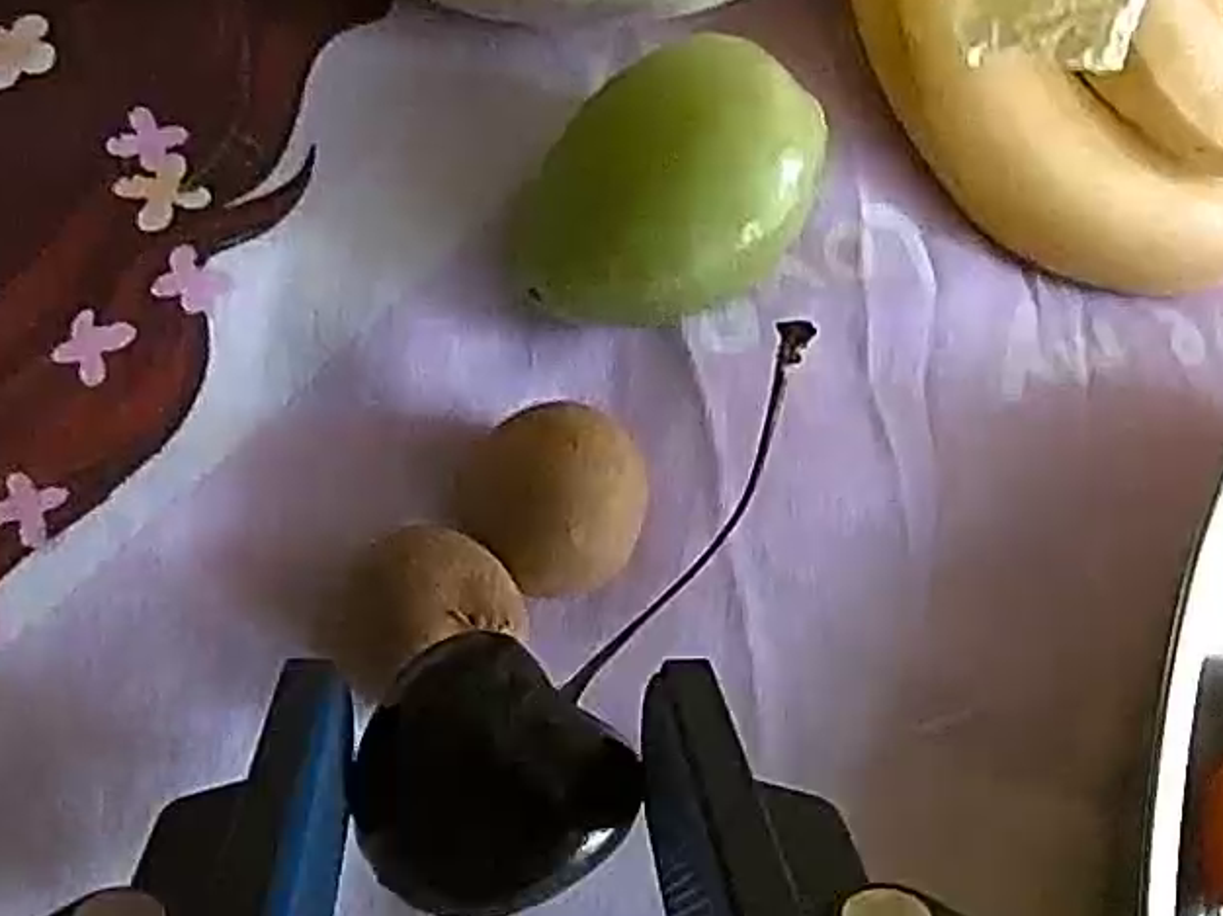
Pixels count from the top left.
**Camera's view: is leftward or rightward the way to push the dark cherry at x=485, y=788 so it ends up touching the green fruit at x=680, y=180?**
rightward

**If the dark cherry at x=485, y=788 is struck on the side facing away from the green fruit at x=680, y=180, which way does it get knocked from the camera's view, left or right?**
right

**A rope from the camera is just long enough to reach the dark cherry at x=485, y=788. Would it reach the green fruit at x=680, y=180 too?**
no

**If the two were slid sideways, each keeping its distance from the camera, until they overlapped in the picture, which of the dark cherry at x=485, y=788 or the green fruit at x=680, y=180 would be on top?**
the dark cherry

